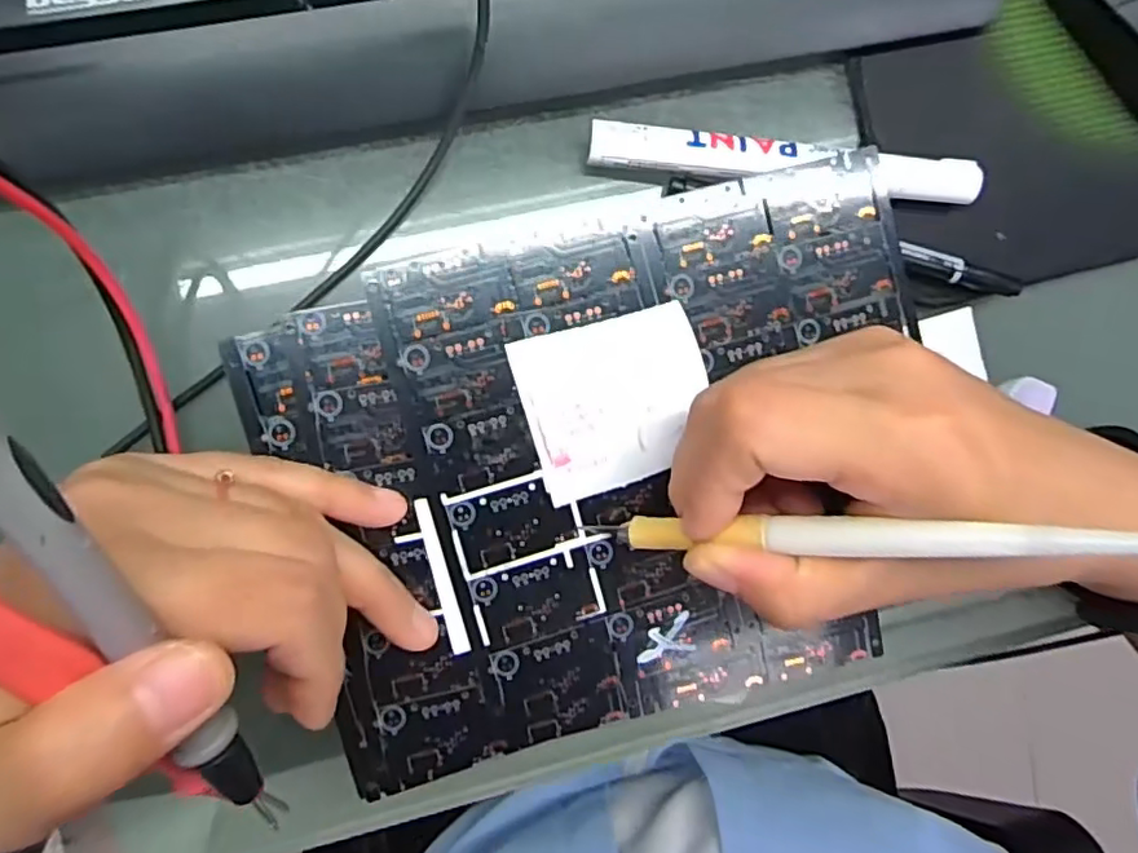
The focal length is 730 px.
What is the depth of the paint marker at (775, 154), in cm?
26.2
